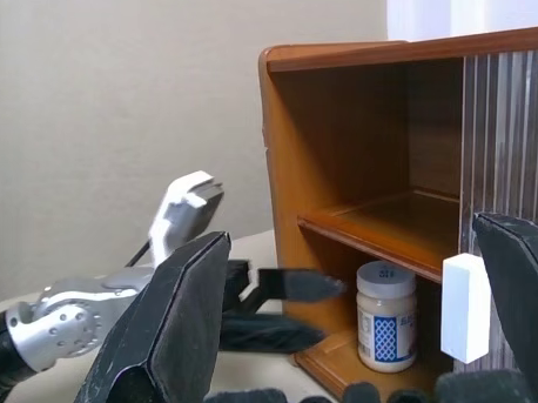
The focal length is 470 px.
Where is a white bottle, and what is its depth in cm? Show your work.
Pixel: (387, 303)
Endpoints: (358, 316), (415, 316)
Size in the image = 415 - 358 = 57 px
Real size: about 4.9 cm
Distance = focal length * real size / size in the image = 470 * 4.9 / 57 = 40.4 cm
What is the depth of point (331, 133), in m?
0.445
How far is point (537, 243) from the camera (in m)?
0.086
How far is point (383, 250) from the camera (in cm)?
34.4
